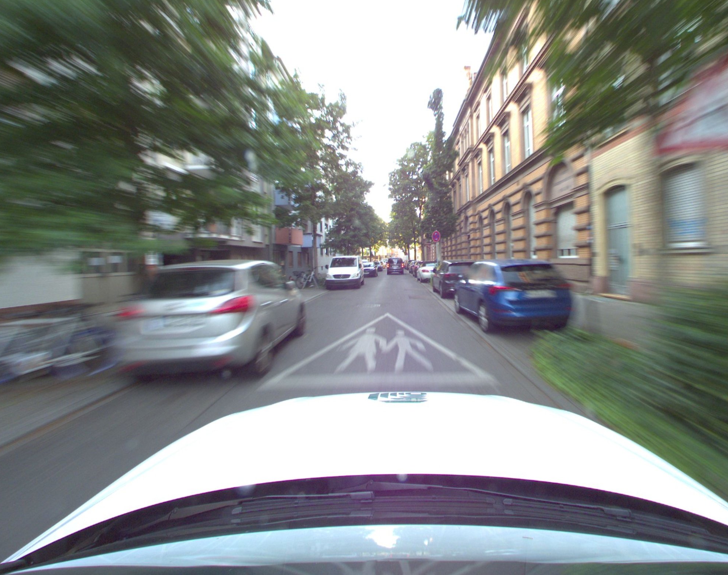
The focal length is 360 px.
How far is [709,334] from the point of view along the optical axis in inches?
87.9

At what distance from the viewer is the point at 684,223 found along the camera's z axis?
7.59 m

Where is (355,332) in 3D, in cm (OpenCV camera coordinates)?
(-15, 90, 761)

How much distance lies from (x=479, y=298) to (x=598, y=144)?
3.81 meters

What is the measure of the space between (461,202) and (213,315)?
3289 centimetres

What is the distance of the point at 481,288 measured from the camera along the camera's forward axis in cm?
712

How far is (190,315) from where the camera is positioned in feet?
15.2

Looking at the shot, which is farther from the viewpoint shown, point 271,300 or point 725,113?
point 271,300

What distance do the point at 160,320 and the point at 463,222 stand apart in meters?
29.4

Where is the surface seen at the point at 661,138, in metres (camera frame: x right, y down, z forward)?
(2.30, -1.14, 2.50)

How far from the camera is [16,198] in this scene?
454cm

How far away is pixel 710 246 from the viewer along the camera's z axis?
6783 mm

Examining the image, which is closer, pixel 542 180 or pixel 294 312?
pixel 294 312

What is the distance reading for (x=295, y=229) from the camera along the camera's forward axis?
26.2 m

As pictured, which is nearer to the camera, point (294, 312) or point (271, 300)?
point (271, 300)

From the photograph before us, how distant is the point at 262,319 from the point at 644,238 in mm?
9579

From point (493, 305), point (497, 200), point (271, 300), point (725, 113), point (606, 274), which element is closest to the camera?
point (725, 113)

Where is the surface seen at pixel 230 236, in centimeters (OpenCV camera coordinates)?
(-573, -221, 1589)

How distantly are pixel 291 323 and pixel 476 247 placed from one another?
2352cm

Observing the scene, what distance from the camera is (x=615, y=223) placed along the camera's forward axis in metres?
10.00

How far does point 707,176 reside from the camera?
670 cm

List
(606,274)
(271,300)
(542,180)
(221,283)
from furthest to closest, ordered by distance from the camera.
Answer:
(542,180) > (606,274) > (271,300) > (221,283)

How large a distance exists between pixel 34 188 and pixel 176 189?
93.6 inches
